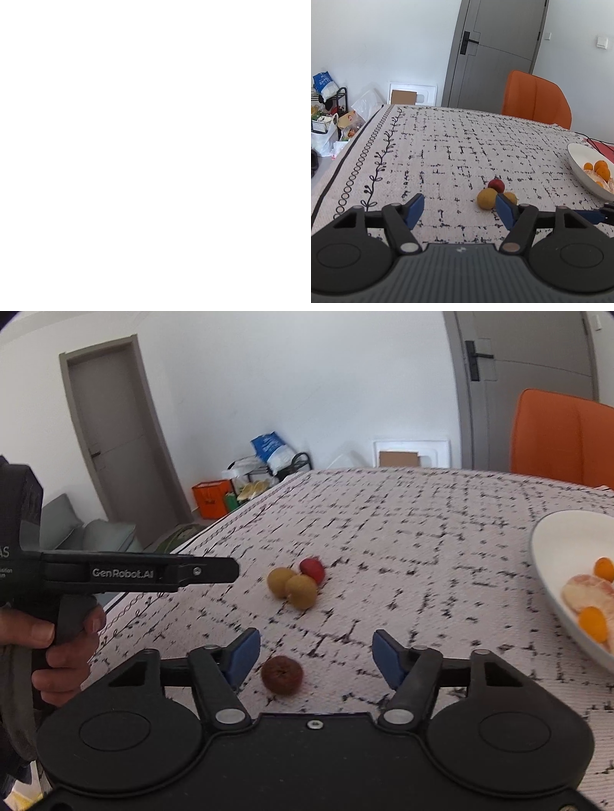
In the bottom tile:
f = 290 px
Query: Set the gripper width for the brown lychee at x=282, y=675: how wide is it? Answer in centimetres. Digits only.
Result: 2.7
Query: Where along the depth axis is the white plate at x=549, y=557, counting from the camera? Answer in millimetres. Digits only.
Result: 173
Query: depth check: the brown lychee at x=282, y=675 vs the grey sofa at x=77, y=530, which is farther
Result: grey sofa
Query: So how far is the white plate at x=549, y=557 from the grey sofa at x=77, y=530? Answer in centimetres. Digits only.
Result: 240.9
